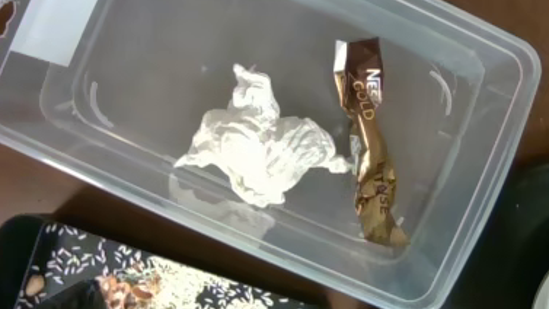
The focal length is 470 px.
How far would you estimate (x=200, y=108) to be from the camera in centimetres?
39.4

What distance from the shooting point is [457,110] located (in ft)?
1.215

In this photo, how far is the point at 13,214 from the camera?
1.378 feet

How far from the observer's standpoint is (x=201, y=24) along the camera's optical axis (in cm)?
39.1

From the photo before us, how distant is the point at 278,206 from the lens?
389mm

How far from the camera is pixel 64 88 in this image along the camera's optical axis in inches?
15.79

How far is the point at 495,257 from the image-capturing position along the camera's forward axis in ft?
1.227

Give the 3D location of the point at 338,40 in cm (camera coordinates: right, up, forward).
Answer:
(5.3, 9.3, 37.8)

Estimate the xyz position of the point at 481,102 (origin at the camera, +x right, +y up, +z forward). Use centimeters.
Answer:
(16.1, 4.0, 35.0)

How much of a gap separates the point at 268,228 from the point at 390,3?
18.6cm

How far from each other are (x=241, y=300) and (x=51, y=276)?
154mm

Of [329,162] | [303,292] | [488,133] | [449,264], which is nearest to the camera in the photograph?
[449,264]

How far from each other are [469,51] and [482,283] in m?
0.191

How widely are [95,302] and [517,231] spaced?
1.187ft

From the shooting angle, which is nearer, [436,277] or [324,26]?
[436,277]

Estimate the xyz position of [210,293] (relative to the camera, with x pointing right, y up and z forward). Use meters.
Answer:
(-0.050, -0.113, 0.400)

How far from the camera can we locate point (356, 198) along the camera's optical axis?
36.2 centimetres

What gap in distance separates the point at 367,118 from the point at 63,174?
25.3cm

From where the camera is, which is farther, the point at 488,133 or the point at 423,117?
the point at 423,117

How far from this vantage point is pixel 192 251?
405 millimetres

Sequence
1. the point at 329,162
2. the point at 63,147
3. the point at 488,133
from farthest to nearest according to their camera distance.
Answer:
the point at 329,162
the point at 63,147
the point at 488,133

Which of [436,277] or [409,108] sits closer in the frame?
[436,277]

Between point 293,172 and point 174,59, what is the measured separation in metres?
0.138
